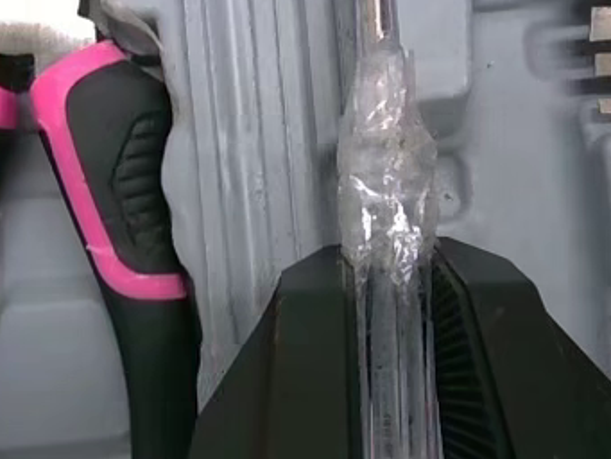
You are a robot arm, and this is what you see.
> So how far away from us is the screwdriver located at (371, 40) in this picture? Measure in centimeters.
11.1 cm.
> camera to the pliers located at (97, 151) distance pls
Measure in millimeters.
118 mm.
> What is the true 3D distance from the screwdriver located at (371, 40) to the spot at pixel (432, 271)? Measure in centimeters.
4.0 cm.
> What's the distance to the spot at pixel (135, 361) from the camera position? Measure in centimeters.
12.0 cm.
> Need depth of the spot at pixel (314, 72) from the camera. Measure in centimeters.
12.1 cm.
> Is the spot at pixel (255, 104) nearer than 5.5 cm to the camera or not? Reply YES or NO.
NO.
